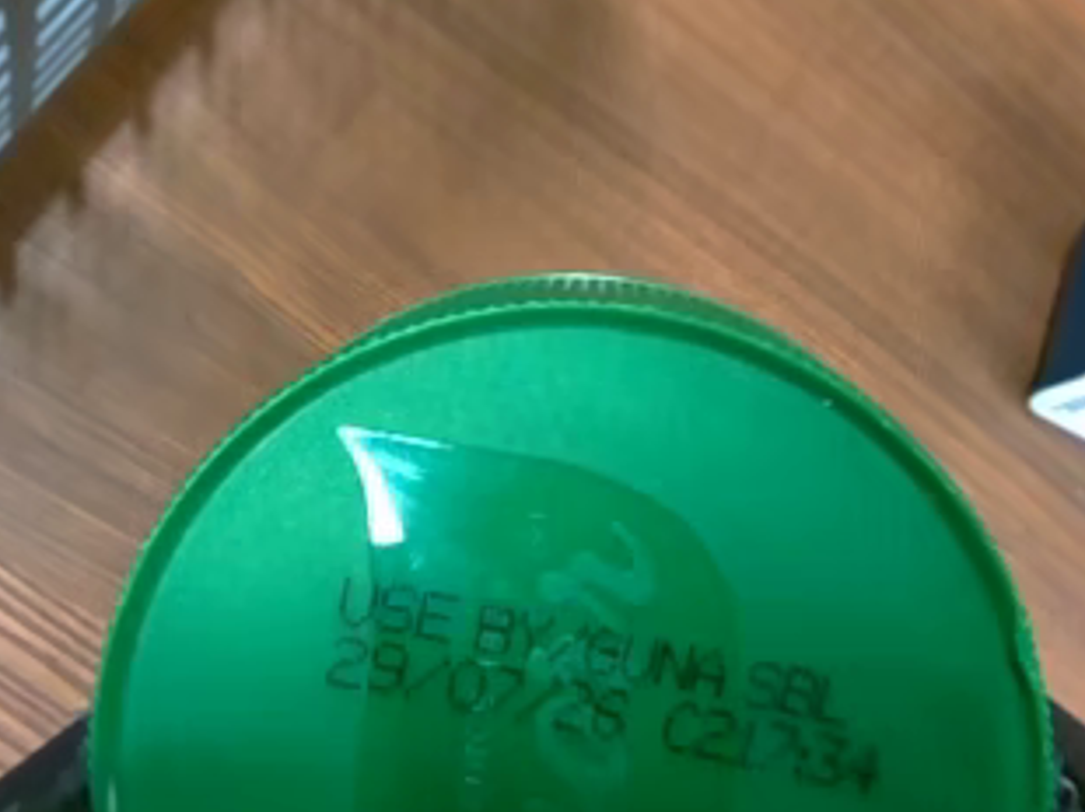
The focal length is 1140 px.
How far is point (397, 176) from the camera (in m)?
0.444
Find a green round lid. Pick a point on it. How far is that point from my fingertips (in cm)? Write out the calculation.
Where the fingertips would meet: pixel (568, 745), depth ≈ 9.5 cm
Green round lid: pixel (572, 691), depth ≈ 7.5 cm
Forward = object depth − fingertip depth = 7.5 − 9.5 = -2.0 cm
Right of the fingertips ≈ 0.0 cm
Down from the fingertips ≈ -1.1 cm
Distance = √(forward² + right² + down²) = √((-2.0)² + 0.0² + (-1.1)²) = 2.3 cm
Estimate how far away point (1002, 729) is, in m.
0.076
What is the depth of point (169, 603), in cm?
7.5
